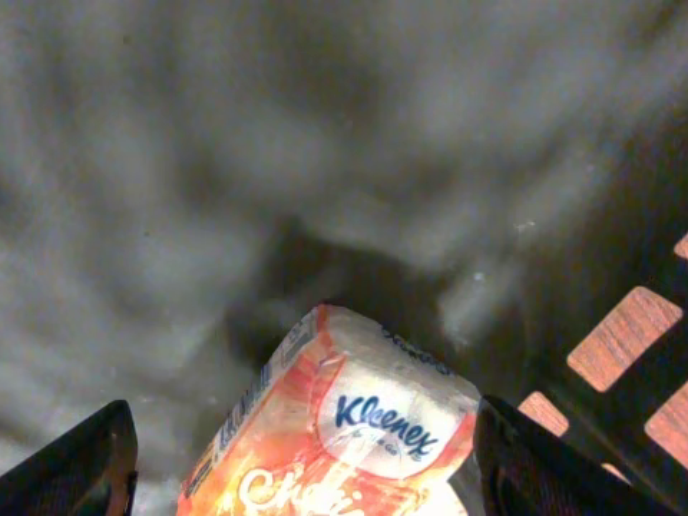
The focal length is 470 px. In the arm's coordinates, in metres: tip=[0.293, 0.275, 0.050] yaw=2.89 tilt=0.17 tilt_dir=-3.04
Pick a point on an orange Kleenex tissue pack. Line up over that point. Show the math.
Orange Kleenex tissue pack: pixel (379, 409)
Spot straight below the gripper: (293, 374)
Gap right in the picture ≈ 0.021 m
Gap up in the picture ≈ -0.010 m
Picture right, in the arm's axes = (cos(yaw), sin(yaw)) = (cos(2.89), sin(2.89)) = (-0.969, 0.249)
Picture up, in the arm's axes = (-sin(yaw), cos(yaw)) = (-0.249, -0.969)
Move = gap right × picture right + gap up × picture up = 0.021 × (-0.969, 0.249) + (-0.010) × (-0.249, -0.969) = (-0.018, 0.015) m
Target = tip + move = (0.293, 0.275) + (-0.018, 0.015) = (0.275, 0.290) m
Length of the move = √((-0.018)² + 0.015²) = 0.023 m
Lined up to begin with (within 0.02 m)? 0.023 ≥ 0.02, so no
